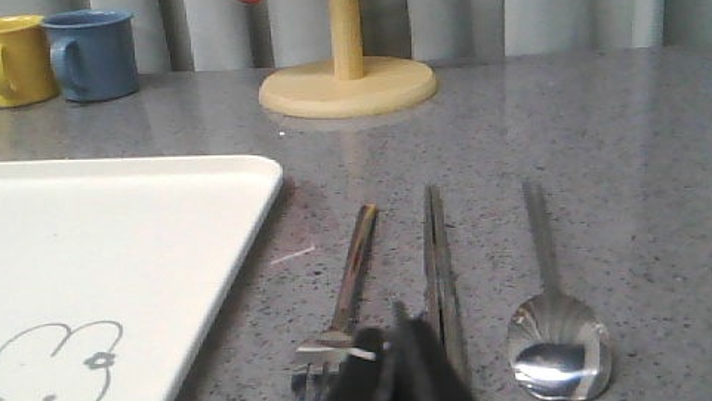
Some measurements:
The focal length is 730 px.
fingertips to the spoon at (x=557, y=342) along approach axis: 5 inches.
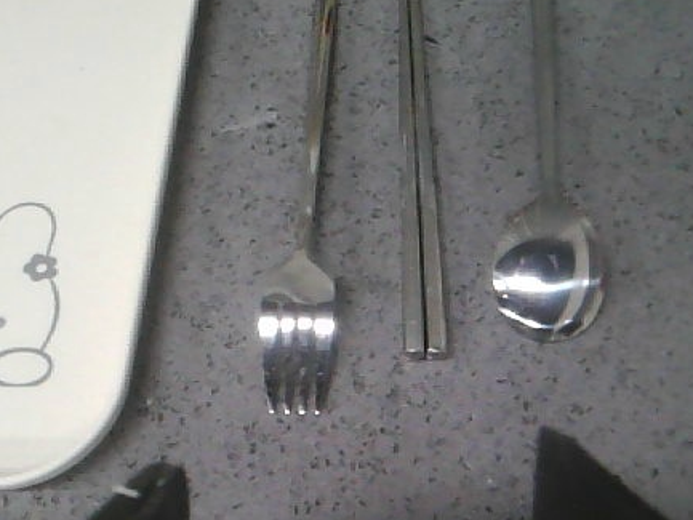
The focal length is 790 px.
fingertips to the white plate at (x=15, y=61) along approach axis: 9 inches.
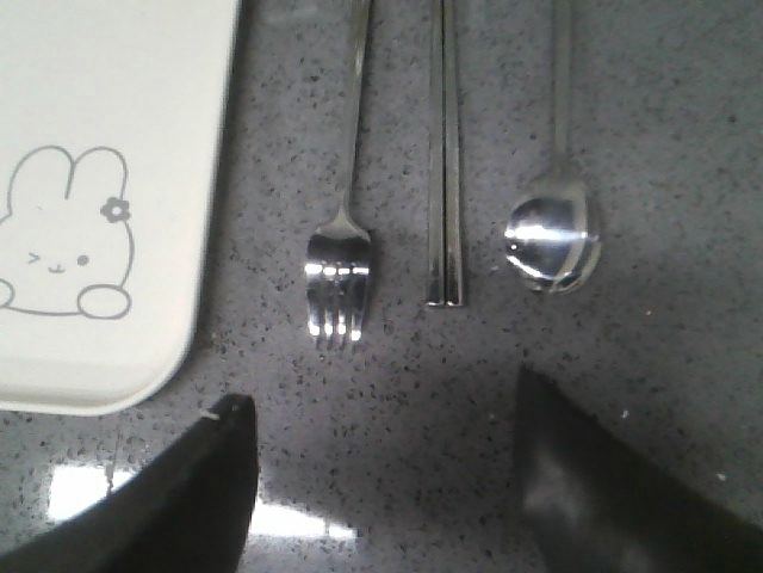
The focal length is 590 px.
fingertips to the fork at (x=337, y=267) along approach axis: 5 inches.
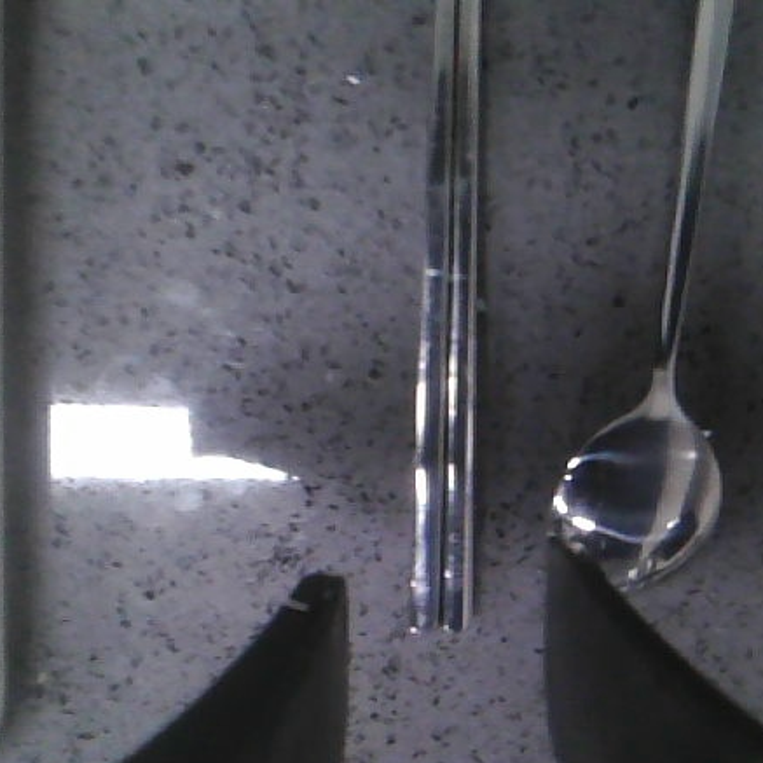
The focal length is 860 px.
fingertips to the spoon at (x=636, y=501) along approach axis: 3 inches.
